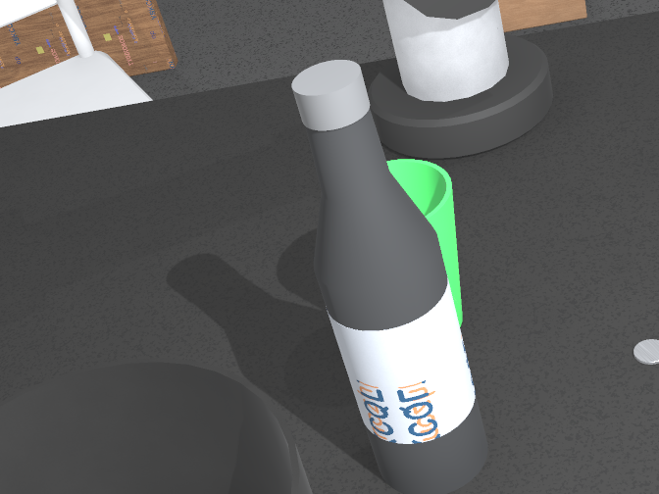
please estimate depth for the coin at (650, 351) From the viewpoint of this photo, the coin at (650, 351) is 24.3in away.
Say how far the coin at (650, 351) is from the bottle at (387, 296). Measured point to point, the coin at (650, 351) and the bottle at (387, 296) are 7.7in apart.
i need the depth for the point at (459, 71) Measured from the camera, the point at (459, 71) is 32.2in away.
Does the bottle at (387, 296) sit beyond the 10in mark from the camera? yes
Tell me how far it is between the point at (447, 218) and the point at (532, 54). A string stretched from the point at (447, 218) to the point at (532, 54) would measure 11.2in.
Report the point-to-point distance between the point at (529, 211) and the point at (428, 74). As the crow flies, the point at (529, 211) to the point at (428, 74) is 5.5in.
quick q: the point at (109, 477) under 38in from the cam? yes
